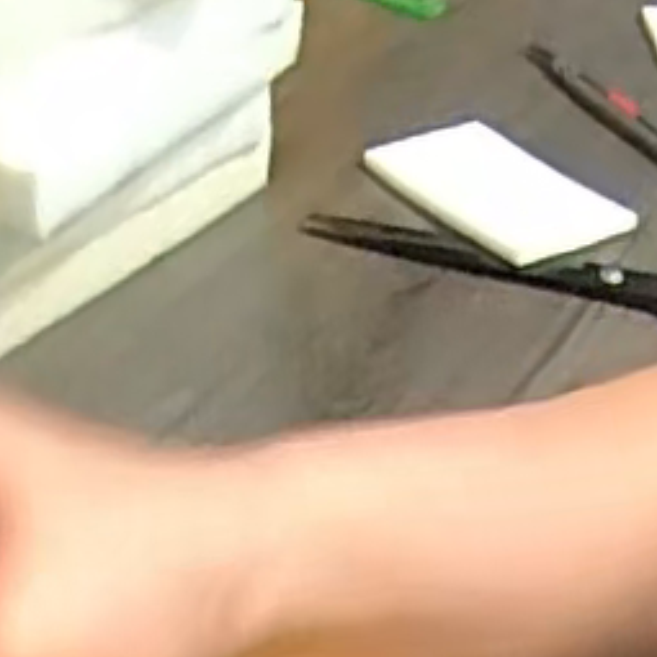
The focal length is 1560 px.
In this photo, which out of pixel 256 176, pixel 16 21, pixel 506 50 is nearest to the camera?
pixel 16 21

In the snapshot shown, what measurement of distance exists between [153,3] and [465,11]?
0.34 meters

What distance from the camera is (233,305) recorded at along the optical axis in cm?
61.1

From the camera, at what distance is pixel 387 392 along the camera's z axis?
0.60 m

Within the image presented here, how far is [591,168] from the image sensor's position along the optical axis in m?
0.70

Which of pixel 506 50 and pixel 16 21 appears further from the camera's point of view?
pixel 506 50

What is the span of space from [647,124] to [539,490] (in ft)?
1.37

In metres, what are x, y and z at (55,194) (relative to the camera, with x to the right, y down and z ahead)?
(-0.095, -0.047, 0.537)

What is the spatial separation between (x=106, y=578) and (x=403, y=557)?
7.6 centimetres

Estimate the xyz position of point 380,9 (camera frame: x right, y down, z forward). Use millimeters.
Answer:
(28, -173, 839)

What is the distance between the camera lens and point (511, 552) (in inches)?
13.48

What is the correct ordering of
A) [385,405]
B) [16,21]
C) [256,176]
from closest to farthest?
[16,21] → [385,405] → [256,176]

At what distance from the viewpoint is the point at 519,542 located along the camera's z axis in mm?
344

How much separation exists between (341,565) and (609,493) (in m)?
0.08

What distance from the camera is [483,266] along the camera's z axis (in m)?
0.64

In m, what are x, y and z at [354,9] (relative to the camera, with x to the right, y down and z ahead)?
(0.014, -0.173, 0.835)

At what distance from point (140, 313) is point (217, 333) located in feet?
0.10

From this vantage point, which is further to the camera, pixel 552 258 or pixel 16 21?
pixel 552 258

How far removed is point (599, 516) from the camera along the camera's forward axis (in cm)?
35.5

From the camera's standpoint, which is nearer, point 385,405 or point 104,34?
point 104,34

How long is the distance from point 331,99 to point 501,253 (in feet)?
0.44

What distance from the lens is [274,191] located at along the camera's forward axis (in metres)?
0.68

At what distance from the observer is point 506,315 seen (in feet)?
2.05
